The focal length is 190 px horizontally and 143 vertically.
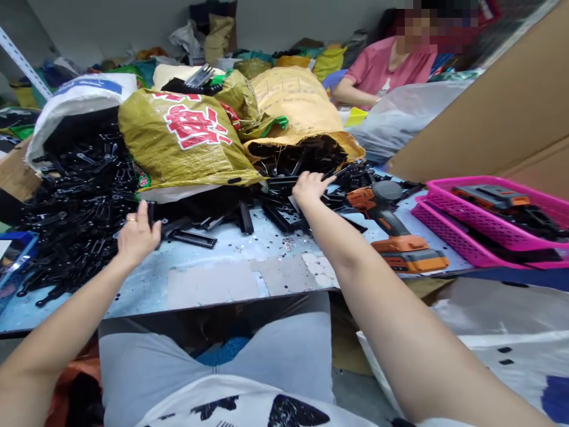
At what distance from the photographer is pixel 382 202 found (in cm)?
49.0

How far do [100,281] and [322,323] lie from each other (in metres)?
0.512

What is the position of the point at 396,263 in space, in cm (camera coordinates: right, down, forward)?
(20.8, 13.2, 47.0)

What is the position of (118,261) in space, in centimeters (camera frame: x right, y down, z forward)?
(-28.3, 11.4, 25.7)

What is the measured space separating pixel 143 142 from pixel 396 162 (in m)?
0.865

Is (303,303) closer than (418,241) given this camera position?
No

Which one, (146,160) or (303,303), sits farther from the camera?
(303,303)

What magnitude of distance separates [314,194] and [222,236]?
274 mm

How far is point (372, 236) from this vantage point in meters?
0.630

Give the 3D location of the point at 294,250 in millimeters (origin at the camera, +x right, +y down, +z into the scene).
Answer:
(23, 127, 527)

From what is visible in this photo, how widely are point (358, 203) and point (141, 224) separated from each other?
49.2cm

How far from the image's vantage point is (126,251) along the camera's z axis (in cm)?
27.0

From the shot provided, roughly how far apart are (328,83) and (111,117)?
1.692 m

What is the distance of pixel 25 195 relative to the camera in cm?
38.6

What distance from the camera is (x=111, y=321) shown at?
1.077 ft

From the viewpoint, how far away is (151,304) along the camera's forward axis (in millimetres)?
333

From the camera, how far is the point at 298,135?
0.614 meters

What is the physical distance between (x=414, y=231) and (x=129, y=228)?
0.746 metres

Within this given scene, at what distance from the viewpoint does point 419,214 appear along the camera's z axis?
71.8cm

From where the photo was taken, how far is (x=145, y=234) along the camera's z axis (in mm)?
293

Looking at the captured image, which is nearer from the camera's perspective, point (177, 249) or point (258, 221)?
point (177, 249)
